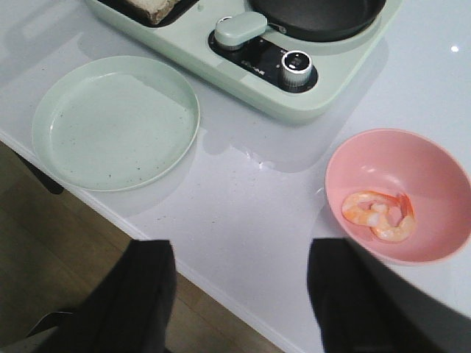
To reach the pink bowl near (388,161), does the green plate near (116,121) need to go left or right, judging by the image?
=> Right
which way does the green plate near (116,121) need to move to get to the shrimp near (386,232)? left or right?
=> Right
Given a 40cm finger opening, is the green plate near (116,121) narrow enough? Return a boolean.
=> True
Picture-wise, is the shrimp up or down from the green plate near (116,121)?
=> Down
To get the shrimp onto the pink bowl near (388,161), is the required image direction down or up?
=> Up
